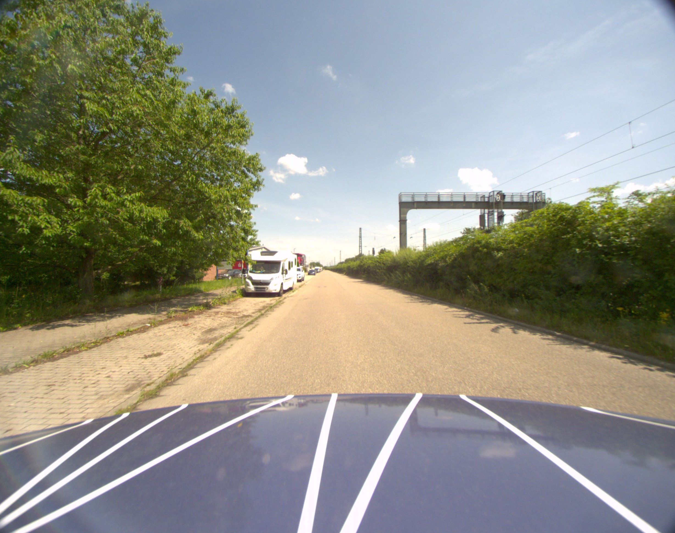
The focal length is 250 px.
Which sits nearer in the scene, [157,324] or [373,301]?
[157,324]

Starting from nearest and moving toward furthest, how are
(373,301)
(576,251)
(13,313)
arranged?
1. (576,251)
2. (13,313)
3. (373,301)

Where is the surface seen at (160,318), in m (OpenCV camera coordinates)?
(-5.74, 1.69, 8.01)

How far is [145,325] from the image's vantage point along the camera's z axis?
7.05 meters

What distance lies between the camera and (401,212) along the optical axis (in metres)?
26.9

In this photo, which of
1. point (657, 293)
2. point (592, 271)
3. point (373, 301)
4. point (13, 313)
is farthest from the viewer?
point (373, 301)

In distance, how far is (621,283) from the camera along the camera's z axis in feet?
18.6

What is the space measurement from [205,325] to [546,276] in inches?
387

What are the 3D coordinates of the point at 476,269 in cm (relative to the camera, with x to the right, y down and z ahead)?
(530, 12, 955)

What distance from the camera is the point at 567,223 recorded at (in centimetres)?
651

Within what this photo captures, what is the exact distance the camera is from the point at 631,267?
5437 mm

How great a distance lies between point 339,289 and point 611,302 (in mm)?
15194

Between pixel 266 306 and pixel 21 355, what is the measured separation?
24.1ft

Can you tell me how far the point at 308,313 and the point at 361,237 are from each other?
1987 inches

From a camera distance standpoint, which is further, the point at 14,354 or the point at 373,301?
the point at 373,301

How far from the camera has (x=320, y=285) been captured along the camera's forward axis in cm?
2453

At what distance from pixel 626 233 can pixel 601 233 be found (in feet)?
2.58

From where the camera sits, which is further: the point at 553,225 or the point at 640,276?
the point at 553,225

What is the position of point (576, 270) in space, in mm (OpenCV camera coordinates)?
(5594, 101, 5892)

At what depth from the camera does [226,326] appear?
7.55m

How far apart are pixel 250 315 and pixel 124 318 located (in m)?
3.83

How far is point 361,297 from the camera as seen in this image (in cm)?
1406

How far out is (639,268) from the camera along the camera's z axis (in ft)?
17.7
